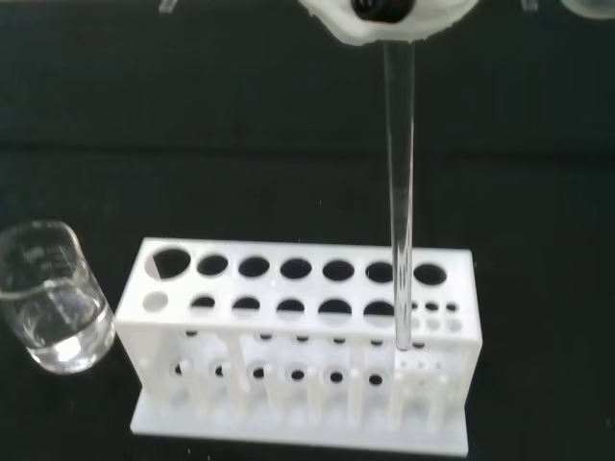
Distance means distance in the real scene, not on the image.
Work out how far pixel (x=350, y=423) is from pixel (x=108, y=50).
about 585 millimeters

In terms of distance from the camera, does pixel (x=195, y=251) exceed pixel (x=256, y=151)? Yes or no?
no

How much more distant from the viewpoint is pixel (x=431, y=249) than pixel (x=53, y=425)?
about 95 millimeters

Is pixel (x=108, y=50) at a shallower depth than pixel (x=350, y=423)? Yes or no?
no

